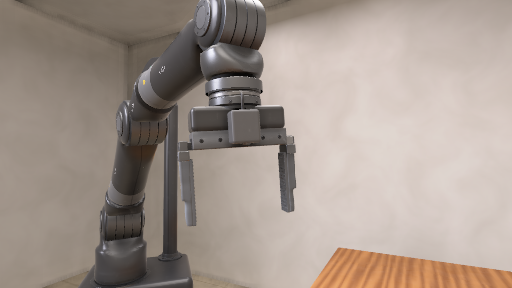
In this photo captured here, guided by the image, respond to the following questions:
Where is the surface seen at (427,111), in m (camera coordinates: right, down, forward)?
(1.213, -0.230, 1.968)

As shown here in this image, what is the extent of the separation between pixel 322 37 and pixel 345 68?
344 mm

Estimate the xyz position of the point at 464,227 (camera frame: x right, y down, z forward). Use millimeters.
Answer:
(1382, 553, 1844)

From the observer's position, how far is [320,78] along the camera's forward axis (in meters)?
2.333

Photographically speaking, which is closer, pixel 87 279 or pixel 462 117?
pixel 87 279

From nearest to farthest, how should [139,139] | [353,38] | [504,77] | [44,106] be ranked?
[139,139], [504,77], [353,38], [44,106]

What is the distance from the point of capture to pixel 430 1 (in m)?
1.986

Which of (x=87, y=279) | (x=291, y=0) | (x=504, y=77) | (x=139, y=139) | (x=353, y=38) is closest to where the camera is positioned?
(x=139, y=139)

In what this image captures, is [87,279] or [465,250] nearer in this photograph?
[87,279]

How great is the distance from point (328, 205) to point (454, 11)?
1650 millimetres

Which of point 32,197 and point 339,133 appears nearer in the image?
point 339,133

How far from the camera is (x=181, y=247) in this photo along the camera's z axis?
2.956 meters

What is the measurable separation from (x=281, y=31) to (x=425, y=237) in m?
2.007

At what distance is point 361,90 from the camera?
7.148 ft

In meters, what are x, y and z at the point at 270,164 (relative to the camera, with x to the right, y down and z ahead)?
(0.131, 0.185, 2.515)

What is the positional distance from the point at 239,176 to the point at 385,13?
5.964ft

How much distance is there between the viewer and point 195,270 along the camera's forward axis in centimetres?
285.8

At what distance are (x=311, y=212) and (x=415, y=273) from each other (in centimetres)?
133.7

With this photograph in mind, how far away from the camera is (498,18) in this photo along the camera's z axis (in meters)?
1.806

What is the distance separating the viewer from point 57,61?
108.54 inches

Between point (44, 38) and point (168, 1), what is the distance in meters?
1.277

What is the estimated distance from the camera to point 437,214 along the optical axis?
1916 millimetres

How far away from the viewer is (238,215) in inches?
104.25
